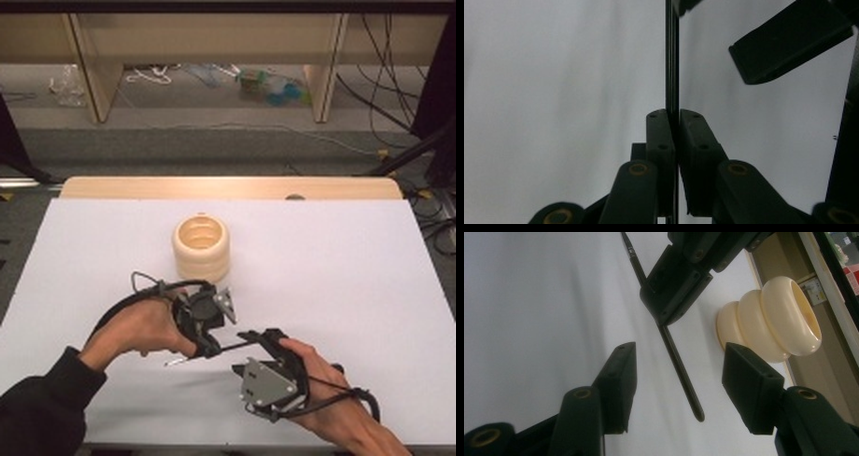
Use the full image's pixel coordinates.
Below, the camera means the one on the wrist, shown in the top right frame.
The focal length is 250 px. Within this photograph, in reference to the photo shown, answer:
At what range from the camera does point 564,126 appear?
0.513 feet

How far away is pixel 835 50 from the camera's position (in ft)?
0.563

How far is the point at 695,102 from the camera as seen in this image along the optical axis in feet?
0.537

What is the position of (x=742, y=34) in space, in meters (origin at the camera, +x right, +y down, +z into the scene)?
(0.055, -0.052, 0.168)

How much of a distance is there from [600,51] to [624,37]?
0.018 meters

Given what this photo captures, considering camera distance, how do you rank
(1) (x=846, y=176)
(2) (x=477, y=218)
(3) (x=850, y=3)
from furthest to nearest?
1. (1) (x=846, y=176)
2. (2) (x=477, y=218)
3. (3) (x=850, y=3)

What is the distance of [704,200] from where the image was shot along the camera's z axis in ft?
0.223

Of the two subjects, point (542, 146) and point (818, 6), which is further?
point (542, 146)

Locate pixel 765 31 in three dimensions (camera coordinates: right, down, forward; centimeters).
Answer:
(4.4, -3.4, 10.5)

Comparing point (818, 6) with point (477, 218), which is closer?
point (818, 6)

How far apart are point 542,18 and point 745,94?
14.3 centimetres

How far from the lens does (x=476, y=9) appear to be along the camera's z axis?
0.154 m

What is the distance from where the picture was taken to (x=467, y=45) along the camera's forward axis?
0.153m

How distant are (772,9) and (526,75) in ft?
0.557

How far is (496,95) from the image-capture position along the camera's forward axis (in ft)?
0.504

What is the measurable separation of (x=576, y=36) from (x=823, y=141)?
18.0cm

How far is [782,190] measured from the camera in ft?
0.549

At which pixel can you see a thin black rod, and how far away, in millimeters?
(672, 63), 97 millimeters
